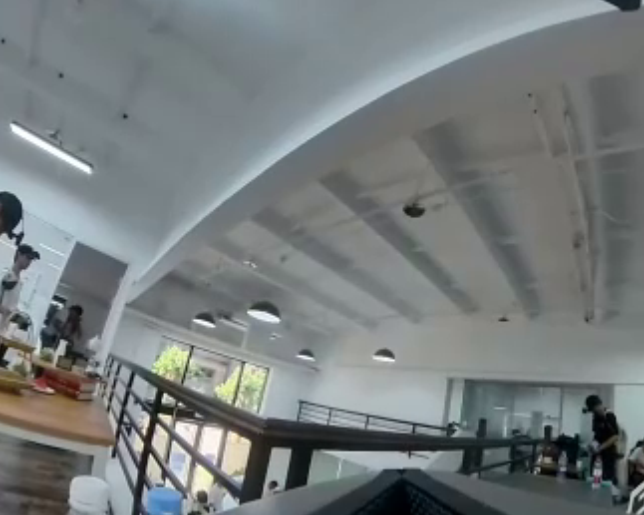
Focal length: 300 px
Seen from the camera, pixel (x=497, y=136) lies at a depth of 2.46m.
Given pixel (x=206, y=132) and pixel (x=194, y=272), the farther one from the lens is pixel (x=194, y=272).
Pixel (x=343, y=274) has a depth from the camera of 5.52m.
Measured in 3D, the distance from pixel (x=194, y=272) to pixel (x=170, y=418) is 3.58m.
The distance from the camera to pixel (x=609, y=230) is 2.53m.
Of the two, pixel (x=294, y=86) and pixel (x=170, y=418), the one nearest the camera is pixel (x=294, y=86).
